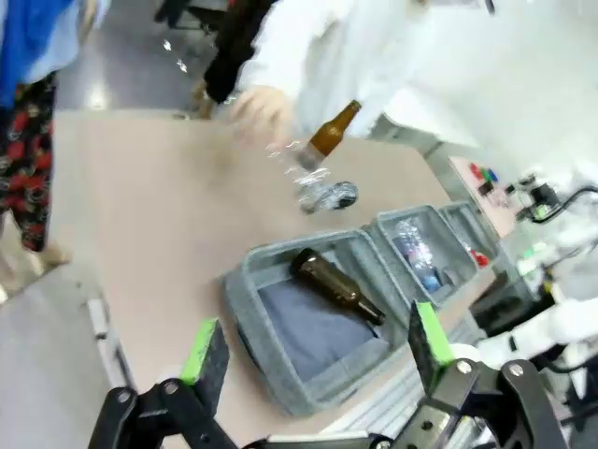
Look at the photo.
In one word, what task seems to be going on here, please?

Sorting

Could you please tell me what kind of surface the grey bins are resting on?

They are resting on a light tan tabletop.

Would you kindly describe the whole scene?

A gripper with green-tipped fingers is above a tan table that holds a row of grey bins, the nearest with a dark brown bottle inside. Another brown bottle and some clear items are near a person's hand on the far side of the table. Other people and equipment are visible around the room.

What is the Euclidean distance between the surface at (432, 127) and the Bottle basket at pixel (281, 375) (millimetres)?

1838 mm.

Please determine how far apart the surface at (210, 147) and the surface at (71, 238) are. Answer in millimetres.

947 mm.

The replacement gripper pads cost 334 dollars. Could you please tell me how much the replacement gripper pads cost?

The replacement gripper pads cost 334 dollars.

